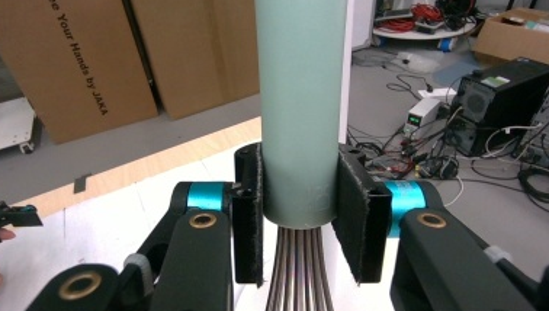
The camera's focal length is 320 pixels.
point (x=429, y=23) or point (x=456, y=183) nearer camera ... point (x=456, y=183)
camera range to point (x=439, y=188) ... 5 ft
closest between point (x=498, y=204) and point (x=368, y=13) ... point (x=498, y=204)
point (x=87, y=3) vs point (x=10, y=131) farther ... point (x=10, y=131)
